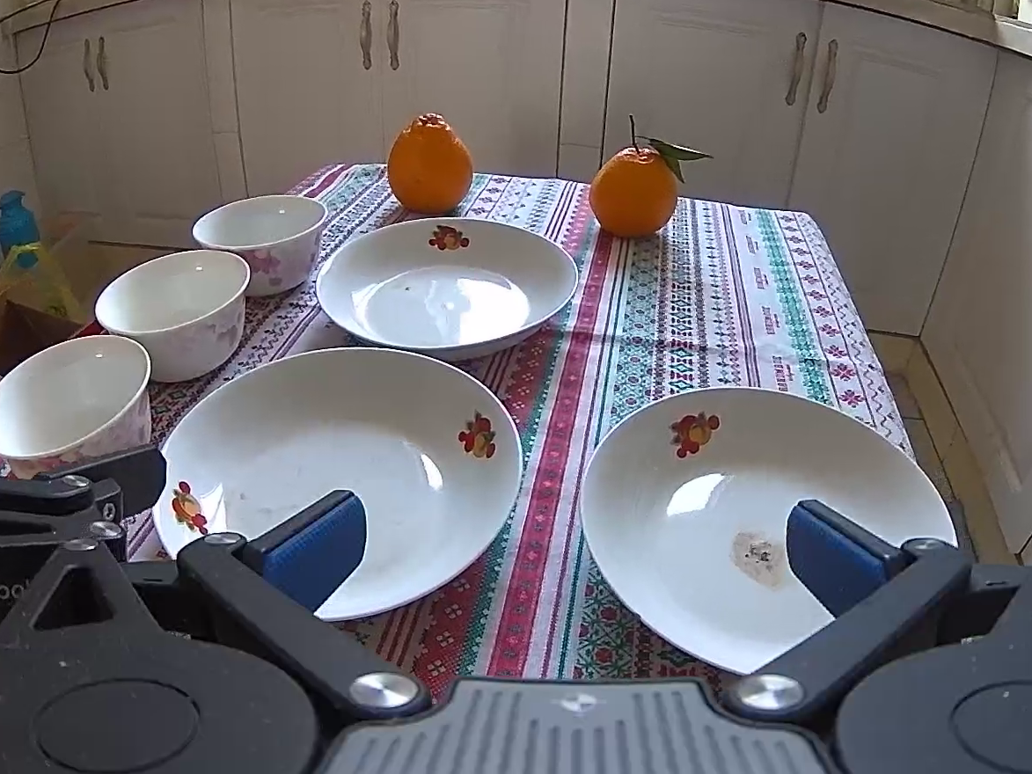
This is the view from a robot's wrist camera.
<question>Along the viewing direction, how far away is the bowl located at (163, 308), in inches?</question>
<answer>approx. 15.3 in</answer>
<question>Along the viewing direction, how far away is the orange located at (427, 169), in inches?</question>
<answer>approx. 22.5 in</answer>
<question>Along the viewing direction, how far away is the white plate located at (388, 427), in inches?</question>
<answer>approx. 13.6 in</answer>
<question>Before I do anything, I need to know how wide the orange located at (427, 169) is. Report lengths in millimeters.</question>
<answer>approx. 80 mm</answer>
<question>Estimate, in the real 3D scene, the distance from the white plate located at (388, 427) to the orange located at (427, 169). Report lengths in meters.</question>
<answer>approx. 0.309 m</answer>
